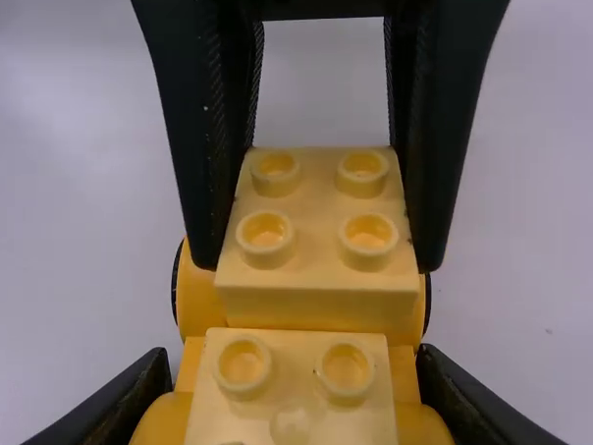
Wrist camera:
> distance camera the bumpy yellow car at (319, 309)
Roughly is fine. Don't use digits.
Seven centimetres
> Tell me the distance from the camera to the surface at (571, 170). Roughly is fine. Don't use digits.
Fourteen centimetres
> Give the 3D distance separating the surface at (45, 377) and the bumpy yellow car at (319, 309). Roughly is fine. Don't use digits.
Eight centimetres
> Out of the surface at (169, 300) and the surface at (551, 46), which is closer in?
The surface at (169, 300)
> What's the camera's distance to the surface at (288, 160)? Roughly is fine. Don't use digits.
Eight centimetres
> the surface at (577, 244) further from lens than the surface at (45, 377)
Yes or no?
Yes
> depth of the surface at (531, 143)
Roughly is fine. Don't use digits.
Fifteen centimetres
